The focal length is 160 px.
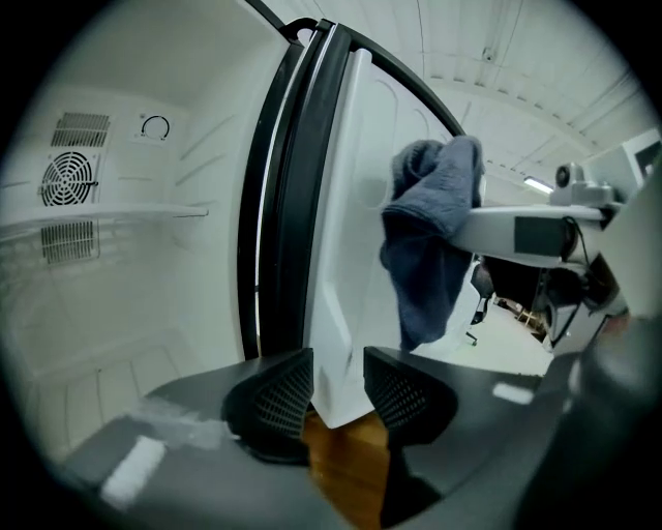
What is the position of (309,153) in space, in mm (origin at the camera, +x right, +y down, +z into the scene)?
(-18, -76, 88)

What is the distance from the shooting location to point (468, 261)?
90 mm

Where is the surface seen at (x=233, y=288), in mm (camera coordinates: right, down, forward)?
(-90, 16, 122)

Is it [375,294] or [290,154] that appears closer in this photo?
[290,154]

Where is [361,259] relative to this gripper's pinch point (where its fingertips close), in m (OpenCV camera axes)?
(0.016, -0.063, 0.036)

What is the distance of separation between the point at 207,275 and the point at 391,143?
0.222 metres

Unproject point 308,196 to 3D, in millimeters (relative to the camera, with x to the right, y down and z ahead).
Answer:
(-18, -49, 98)

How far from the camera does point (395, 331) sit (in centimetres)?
20.7

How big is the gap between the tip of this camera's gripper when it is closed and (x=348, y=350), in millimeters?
21

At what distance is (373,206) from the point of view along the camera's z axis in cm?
13.5

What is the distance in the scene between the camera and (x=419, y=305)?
0.092 meters

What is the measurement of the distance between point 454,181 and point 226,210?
0.493ft

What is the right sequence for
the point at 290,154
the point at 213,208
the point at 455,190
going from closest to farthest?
the point at 455,190 < the point at 290,154 < the point at 213,208

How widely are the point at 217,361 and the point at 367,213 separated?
0.815 feet

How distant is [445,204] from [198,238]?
19.7 cm

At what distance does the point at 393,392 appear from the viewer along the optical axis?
0.204ft

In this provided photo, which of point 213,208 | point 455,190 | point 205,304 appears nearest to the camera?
point 455,190

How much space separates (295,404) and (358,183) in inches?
6.50

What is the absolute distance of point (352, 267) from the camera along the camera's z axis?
0.468 feet

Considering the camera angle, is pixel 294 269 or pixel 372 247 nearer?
pixel 294 269

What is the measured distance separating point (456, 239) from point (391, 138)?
120mm

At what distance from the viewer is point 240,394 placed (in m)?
0.043

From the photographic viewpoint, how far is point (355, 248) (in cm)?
13.9

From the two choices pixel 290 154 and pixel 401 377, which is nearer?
pixel 401 377

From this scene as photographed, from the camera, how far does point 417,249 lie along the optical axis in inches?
3.37

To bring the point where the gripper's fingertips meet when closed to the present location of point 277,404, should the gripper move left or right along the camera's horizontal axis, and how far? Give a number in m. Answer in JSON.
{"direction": "left", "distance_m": 0.036}

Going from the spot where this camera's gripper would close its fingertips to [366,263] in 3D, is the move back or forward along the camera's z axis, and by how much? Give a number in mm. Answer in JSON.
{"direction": "forward", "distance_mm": 40}
